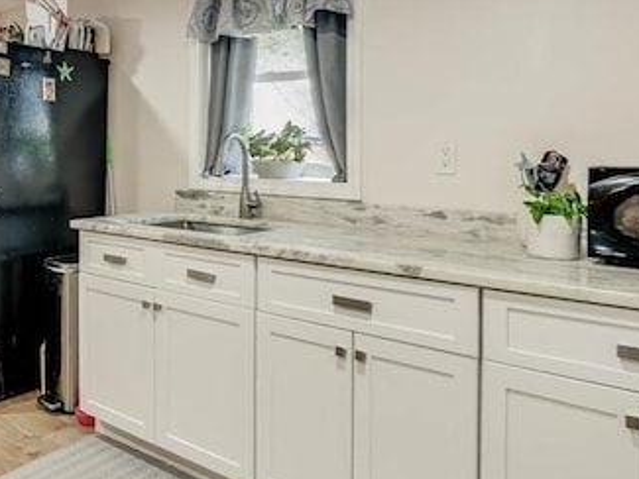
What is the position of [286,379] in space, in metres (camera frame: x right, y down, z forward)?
(-0.11, 0.44, 1.98)

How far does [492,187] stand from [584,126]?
0.35 meters

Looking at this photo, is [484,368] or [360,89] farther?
[360,89]

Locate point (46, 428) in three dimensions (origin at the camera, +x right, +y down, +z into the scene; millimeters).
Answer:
(-1214, 841, 2676)

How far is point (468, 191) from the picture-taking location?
2375 millimetres

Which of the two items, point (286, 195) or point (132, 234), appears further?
point (286, 195)

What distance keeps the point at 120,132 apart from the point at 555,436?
2.65 meters

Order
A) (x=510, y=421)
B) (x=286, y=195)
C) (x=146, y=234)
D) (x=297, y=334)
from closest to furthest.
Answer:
(x=510, y=421), (x=297, y=334), (x=146, y=234), (x=286, y=195)

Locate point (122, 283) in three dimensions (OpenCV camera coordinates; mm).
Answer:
(-777, 174, 2402)

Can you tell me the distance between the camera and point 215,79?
119 inches

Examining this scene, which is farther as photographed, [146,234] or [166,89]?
[166,89]

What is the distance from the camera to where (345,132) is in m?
2.70

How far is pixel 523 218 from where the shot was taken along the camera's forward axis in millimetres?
2092

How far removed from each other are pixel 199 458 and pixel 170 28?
2.10m

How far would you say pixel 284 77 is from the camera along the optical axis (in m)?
2.96

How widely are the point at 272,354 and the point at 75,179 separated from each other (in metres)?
1.76

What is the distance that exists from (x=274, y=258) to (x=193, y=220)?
1022mm

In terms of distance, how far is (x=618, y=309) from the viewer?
4.88 feet

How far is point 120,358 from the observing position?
2.43 metres

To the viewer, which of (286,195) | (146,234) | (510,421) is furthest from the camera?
(286,195)

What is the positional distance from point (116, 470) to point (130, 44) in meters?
2.17

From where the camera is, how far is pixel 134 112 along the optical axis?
3300 millimetres

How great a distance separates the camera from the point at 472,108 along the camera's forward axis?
2.35 metres
